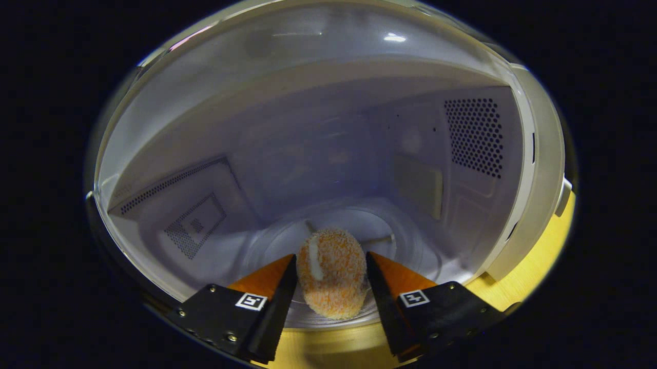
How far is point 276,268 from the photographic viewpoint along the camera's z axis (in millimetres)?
105

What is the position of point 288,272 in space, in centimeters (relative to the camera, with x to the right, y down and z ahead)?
(-3.0, 7.0, 10.3)

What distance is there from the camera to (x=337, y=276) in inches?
3.80

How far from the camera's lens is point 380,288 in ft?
0.276

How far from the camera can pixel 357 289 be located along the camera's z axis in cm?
9.4

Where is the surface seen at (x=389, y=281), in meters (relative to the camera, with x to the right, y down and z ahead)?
(0.037, 0.066, 0.083)

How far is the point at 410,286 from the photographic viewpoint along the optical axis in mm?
73

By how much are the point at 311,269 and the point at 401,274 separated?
2.45 inches

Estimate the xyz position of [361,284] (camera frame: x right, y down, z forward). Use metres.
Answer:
(0.023, 0.078, 0.098)

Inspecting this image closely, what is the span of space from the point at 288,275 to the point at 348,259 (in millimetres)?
45

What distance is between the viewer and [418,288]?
0.069 meters

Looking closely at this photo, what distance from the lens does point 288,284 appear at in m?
0.093

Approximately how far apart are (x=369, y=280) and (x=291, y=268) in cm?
6.1

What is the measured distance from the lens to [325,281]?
0.096 m

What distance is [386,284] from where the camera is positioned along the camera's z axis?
0.080 m
